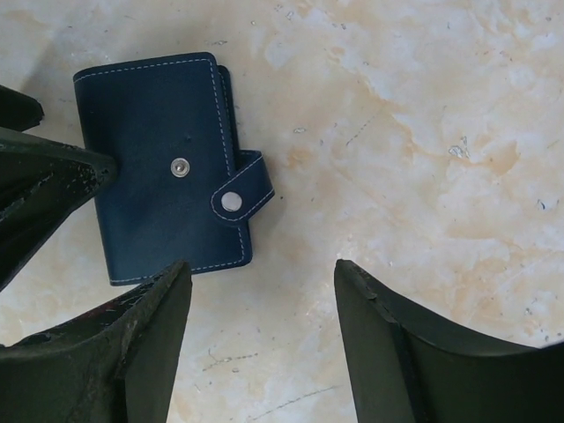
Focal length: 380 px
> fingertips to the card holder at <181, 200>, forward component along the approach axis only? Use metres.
0.042 metres
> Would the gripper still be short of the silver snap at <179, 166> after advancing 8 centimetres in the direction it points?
no
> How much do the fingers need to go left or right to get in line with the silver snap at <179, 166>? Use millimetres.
41 millimetres left
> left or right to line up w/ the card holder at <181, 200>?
left
